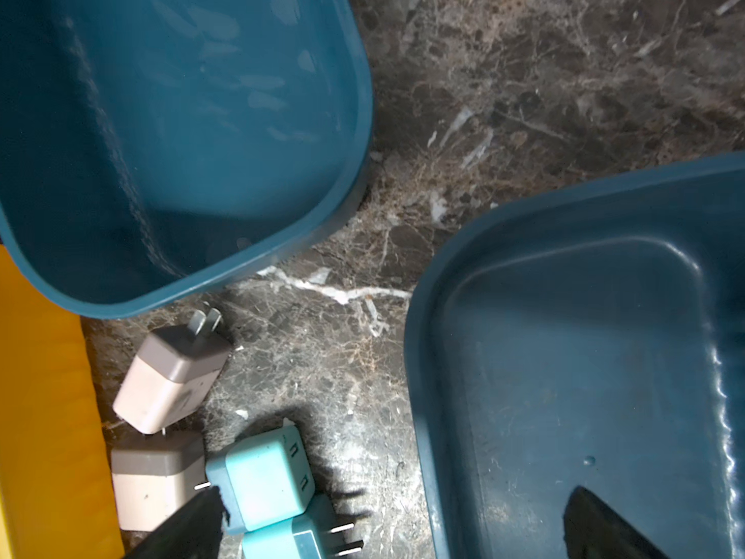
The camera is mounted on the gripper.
[request] How much lateral travel brings the tool tip in line with the light blue plug at pixel (x=258, y=471)? I need it in millimeters.
[reply] left: 68
[request] How much lateral travel brings the tool tip in line with the yellow tray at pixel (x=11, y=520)? I need it in millimeters.
[reply] left: 173
[request] What's the range from the camera to the yellow tray? I need it in millimeters.
[reply] 156
[request] Along the tool's pointing axis, how far past the tip is the light blue plug at pixel (x=258, y=471)? I need it in millimeters.
[reply] 61
[request] In the gripper's frame, where vertically is the yellow tray compared with the gripper's line of pointing? I need it in millimeters.
[reply] down: 63
